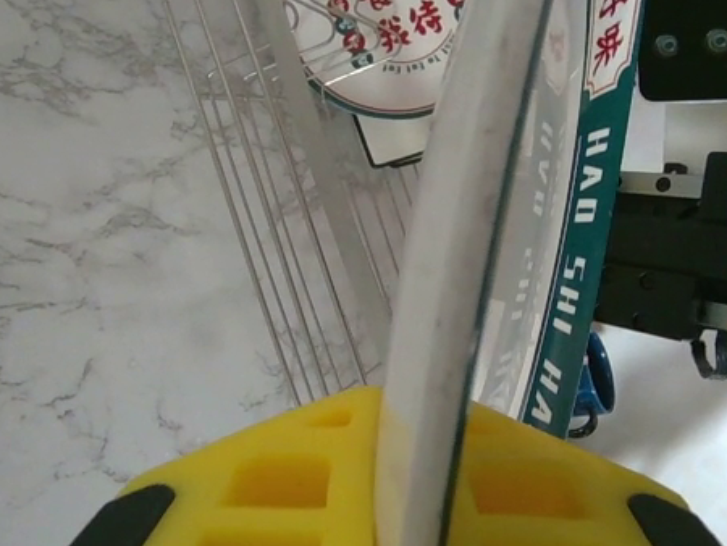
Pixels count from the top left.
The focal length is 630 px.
What's the z-distance of point x=437, y=167 from the camera?
about 59 millimeters
Given point x=370, y=160 and point x=57, y=104, return the one farther from the camera.
point x=370, y=160
Compute the depth of point x=659, y=8 in camera coordinates.
about 213 millimeters
Is point x=265, y=16 less than 200 millimeters away from where the picture was taken? Yes or no?
no
distance camera point x=100, y=289
about 309 millimeters
